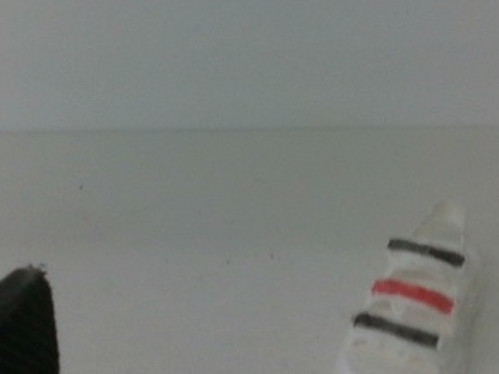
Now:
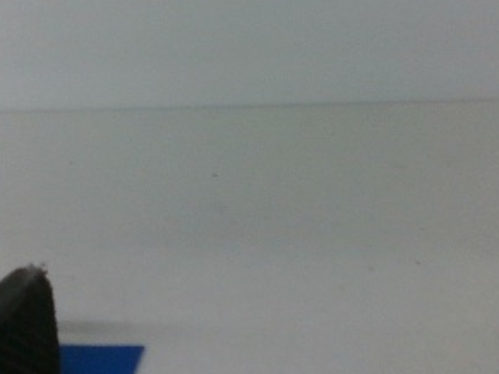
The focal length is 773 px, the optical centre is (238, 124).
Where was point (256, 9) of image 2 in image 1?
[129, 34]
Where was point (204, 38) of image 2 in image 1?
[78, 61]
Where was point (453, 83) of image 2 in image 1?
[313, 111]
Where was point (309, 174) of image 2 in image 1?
[174, 186]
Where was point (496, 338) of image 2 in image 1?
[338, 316]
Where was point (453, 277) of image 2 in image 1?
[303, 267]
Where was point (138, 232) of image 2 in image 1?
out of view
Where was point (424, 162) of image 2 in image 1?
[283, 176]
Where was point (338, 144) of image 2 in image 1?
[204, 163]
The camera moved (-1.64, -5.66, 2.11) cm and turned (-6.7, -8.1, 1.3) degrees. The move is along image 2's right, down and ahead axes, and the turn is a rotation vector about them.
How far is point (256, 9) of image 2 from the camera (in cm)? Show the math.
In image 1: (129, 34)
Lens distortion: small
Without the rotation = (129, 34) rotated by (6.7, 8.1, -1.3) degrees = (235, -57)
Shift in y = -57 - 9 = -66 px
Pixels from centre = -57 - 124 = -181 px
Depth = (focal length × move down - pixels from centre × move ahead) / shift = (773 × (-5.66) - (-181) × 2.11) / (-66) = (-4375.18 - (-381.91)) / (-66) = -3993.27 / (-66) = 60.5 cm
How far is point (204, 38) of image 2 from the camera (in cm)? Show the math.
In image 1: (78, 61)
Lens distortion: small
Without the rotation = (78, 61) rotated by (6.7, 8.1, -1.3) degrees = (186, -27)
Shift in y = -27 - 38 = -65 px
Pixels from centre = -27 - 124 = -151 px
Depth = (focal length × move down - pixels from centre × move ahead) / shift = (773 × (-5.66) - (-151) × 2.11) / (-65) = (-4375.18 - (-318.61)) / (-65) = -4056.57 / (-65) = 62.4 cm
